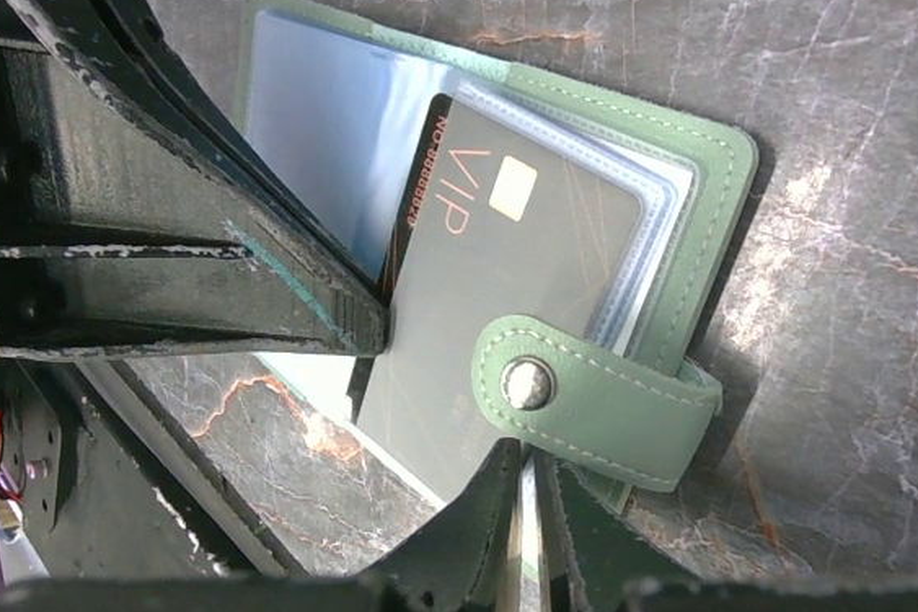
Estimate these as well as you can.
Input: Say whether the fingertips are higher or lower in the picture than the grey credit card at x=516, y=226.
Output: Lower.
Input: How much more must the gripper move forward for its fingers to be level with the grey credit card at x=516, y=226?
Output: 33 millimetres.
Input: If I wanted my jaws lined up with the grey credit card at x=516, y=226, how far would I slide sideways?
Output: Left 3 millimetres.
